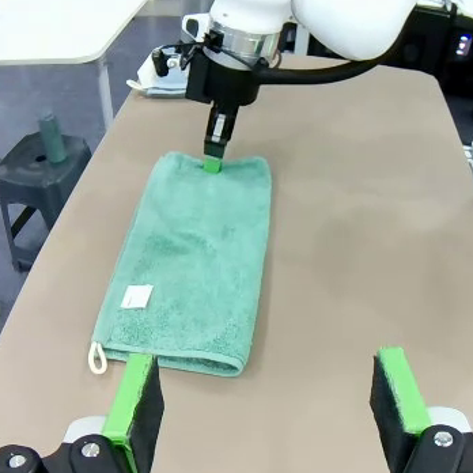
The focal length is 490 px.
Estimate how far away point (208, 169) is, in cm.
67.9
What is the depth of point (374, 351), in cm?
51.5
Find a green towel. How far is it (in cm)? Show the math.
Location: (196, 242)
Opposite edges: (123, 248), (261, 270)
Span in the image = sqrt((261 - 123)^2 + (270 - 248)^2) = 140 px
Physical span ≈ 16.7 cm
Depth = focal length * physical span / span in the image = 490 * 16.7 / 140 = 58.5 cm
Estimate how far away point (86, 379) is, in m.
0.465
